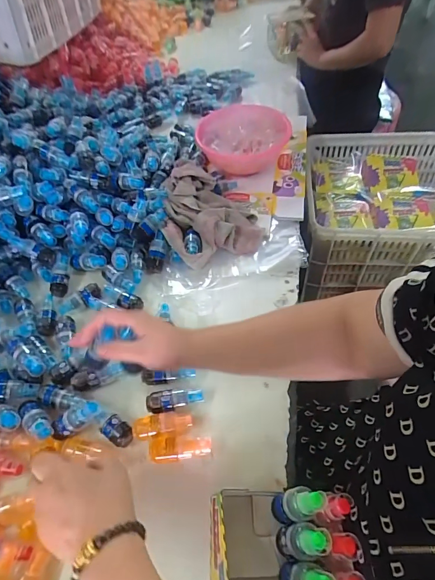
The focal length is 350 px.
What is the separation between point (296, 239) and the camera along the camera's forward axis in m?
0.666

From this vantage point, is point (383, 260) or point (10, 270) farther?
point (383, 260)

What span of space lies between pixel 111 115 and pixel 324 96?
0.669 metres

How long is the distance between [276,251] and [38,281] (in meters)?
0.447

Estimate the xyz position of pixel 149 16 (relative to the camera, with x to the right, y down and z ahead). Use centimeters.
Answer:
(-27.3, -108.5, 142.8)

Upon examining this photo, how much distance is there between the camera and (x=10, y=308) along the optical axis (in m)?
0.592

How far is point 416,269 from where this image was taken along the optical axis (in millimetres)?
332

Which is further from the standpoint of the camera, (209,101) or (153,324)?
(209,101)

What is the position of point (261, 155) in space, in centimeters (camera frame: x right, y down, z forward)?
(9.4, -28.2, 75.1)

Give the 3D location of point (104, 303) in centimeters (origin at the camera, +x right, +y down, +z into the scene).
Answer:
(-18.9, 2.5, 57.7)

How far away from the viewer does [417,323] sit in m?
0.302

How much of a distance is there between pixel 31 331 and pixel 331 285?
722mm

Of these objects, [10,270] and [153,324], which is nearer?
[153,324]

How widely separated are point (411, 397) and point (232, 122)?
2.558ft

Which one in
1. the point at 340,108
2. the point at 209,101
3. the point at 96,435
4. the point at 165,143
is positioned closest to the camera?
the point at 96,435

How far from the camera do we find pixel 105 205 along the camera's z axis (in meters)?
0.682

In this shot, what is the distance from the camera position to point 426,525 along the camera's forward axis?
242 mm

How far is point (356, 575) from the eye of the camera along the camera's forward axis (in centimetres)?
31.1

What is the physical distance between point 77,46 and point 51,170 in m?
0.738

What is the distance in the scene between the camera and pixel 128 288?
0.607 m

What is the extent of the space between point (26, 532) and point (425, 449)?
16.67 inches

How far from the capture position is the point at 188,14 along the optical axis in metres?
1.658

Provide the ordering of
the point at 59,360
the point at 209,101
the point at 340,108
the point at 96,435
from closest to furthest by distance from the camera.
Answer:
1. the point at 96,435
2. the point at 59,360
3. the point at 209,101
4. the point at 340,108
